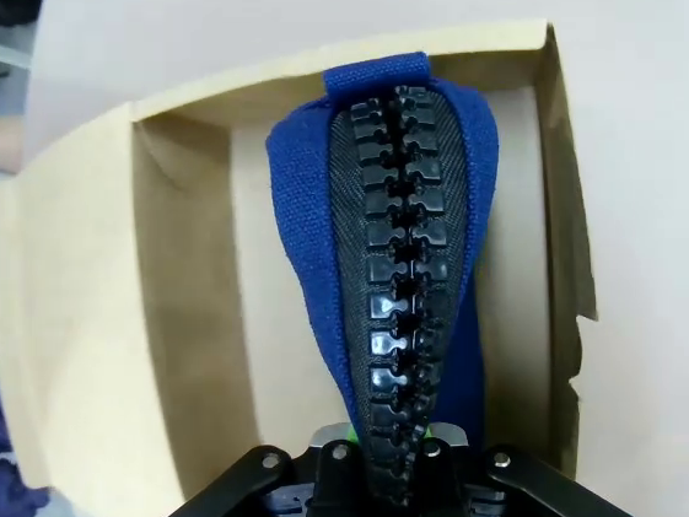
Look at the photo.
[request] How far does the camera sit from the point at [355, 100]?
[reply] 4.7 inches
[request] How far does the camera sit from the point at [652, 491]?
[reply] 8.0 inches
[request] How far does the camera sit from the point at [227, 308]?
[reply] 10.1 inches
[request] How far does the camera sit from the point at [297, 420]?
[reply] 10.3 inches
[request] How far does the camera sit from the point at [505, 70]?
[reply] 6.8 inches
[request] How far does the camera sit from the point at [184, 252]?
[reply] 8.8 inches
